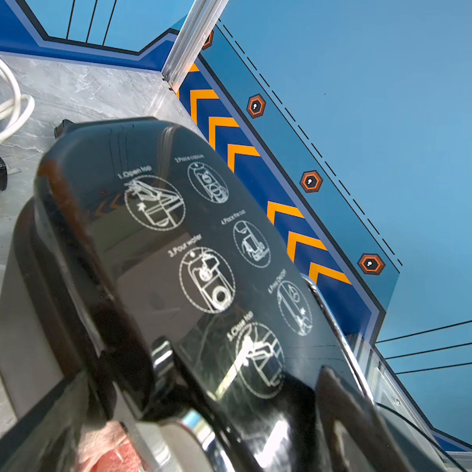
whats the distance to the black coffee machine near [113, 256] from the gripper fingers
5.3 cm

